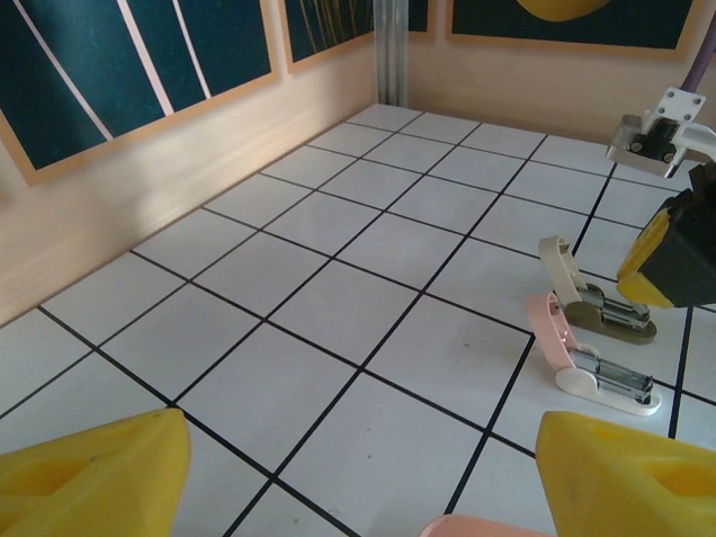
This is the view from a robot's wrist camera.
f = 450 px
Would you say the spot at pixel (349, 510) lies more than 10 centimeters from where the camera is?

Yep.

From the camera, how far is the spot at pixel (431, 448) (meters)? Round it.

Estimated at 0.29 meters.

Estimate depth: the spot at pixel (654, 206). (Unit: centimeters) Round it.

Roughly 49 centimeters.

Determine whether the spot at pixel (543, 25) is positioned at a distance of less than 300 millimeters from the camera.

Nope.

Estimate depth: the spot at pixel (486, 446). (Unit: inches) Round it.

It's roughly 11 inches from the lens.

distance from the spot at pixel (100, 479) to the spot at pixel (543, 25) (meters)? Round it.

Close to 0.75 meters.

